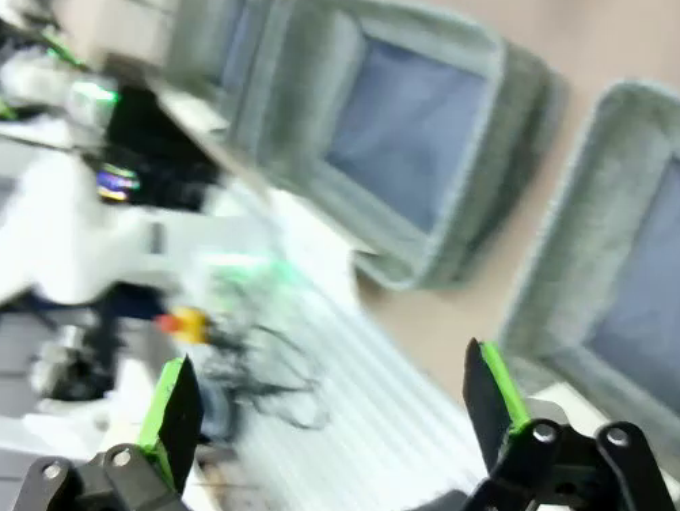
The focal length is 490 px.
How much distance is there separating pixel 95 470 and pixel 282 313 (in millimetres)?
759

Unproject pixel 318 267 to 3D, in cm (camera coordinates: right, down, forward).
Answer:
(-2.3, 1.2, 51.6)

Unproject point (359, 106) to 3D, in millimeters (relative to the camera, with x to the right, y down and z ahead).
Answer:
(23, -171, 554)

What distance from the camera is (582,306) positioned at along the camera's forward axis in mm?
355

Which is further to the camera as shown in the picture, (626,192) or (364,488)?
(364,488)

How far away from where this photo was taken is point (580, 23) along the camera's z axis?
373 millimetres

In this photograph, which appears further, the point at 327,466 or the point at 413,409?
the point at 327,466

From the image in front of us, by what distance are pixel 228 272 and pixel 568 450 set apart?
32.84 inches

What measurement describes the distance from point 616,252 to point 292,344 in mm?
603

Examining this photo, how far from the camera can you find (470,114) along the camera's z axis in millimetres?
447

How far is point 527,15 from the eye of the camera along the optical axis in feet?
1.349

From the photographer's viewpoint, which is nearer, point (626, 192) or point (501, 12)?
point (626, 192)

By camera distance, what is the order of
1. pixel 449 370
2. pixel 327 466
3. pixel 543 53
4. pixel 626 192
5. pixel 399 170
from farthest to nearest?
pixel 327 466, pixel 399 170, pixel 449 370, pixel 543 53, pixel 626 192

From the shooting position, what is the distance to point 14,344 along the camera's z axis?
10.638ft

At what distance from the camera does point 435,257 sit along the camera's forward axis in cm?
37.9

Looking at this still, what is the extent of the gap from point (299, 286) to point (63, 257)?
0.397 metres

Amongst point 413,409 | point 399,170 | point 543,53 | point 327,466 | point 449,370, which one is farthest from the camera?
point 327,466

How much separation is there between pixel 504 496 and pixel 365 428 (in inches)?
25.95

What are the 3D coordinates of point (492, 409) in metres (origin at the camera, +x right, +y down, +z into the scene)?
(0.043, 0.043, 0.131)

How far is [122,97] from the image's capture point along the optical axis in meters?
1.708

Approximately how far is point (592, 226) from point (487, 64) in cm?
17.3

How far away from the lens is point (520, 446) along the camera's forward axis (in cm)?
10.6

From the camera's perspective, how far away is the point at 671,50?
31.4 centimetres
